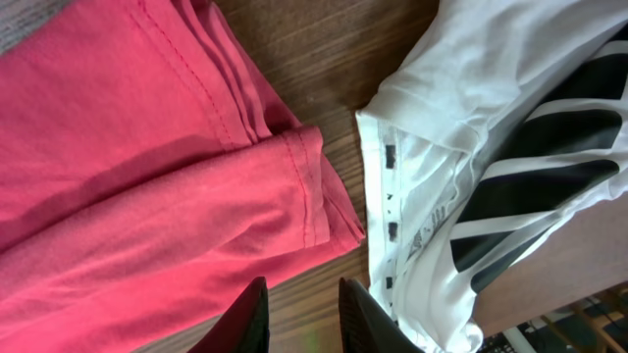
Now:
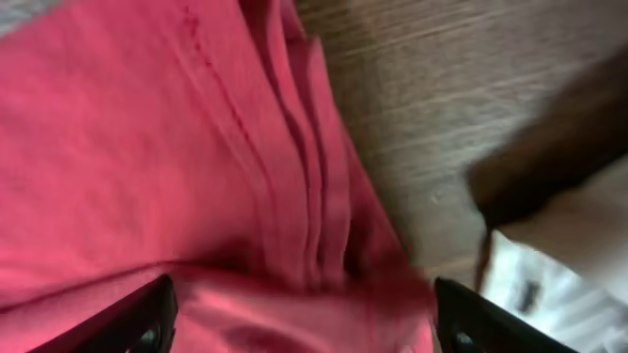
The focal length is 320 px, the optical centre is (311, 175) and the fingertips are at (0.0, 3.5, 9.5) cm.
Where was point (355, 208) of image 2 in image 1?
[266, 102]
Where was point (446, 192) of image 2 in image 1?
[318, 93]
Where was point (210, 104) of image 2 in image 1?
[162, 49]
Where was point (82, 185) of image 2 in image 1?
[99, 114]
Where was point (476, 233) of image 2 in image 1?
[346, 119]
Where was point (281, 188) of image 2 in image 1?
[213, 92]
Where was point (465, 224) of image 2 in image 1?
[336, 113]
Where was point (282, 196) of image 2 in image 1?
[215, 97]
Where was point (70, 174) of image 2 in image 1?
[90, 108]
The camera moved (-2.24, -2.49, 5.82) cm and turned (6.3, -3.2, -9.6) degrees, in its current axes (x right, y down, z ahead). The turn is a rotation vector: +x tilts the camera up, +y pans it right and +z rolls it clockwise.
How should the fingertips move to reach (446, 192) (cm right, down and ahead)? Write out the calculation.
Match in image 1: (318, 93)
Lens distortion: small
With the camera's turn undone = (318, 93) rotated by (-6.3, 3.2, 9.6) degrees = (346, 133)
Disparity in x = 346 - 446 = -100 px
Pixels from centre = 346 - 311 = 35 px
Depth = (focal length * move right - pixels from centre * move ahead) / disparity = (320 * (-2.24) - 35 * 5.82) / (-100) = (-716.8 - 203.7) / (-100) = -920.5 / (-100) = 9.2 cm
Right of the camera = (x - centre x) * depth / focal length = (446 - 311) * 9.2 / 320 = 3.9 cm
Down from the camera = (y - centre y) * depth / focal length = (192 - 175) * 9.2 / 320 = 0.5 cm
Offset = (right, down, depth) - fingertips = (3.9, 0.5, 9.2) - (0.0, 3.5, 9.5) = (3.9, -3.0, -0.3) cm
Is that point where the fingertips would close? no
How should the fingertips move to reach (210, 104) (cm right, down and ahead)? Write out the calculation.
Match in image 1: (162, 49)
Lens distortion: small, but there's too little parallax to triangulate reliably
Estimated depth ~ 7.6 cm
Right of the camera = (x - centre x) * depth / focal length = (210 - 311) * 7.6 / 320 = -2.4 cm
Down from the camera = (y - centre y) * depth / focal length = (104 - 175) * 7.6 / 320 = -1.7 cm
Offset = (right, down, depth) - fingertips = (-2.4, -1.7, 7.6) - (0.0, 3.5, 9.5) = (-2.4, -5.2, -1.9) cm
Is that point where the fingertips would close? no
